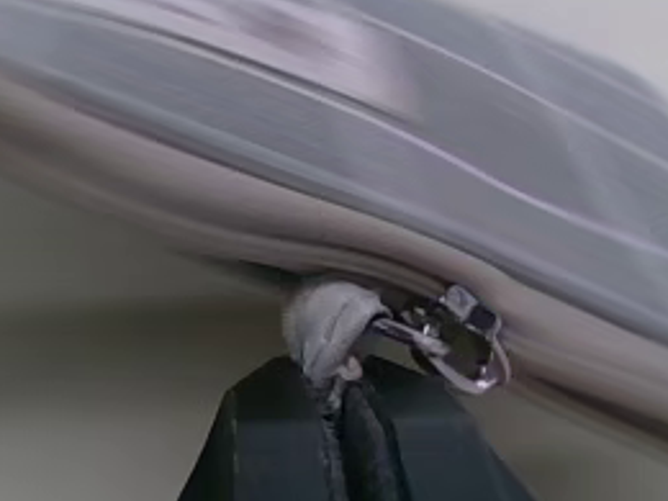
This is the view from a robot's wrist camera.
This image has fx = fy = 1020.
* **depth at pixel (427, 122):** 13 centimetres
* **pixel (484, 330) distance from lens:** 10 centimetres
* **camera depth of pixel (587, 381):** 10 centimetres
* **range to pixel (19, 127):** 9 centimetres
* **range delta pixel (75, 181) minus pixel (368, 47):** -5 centimetres
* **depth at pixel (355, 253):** 10 centimetres
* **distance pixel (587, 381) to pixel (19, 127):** 6 centimetres
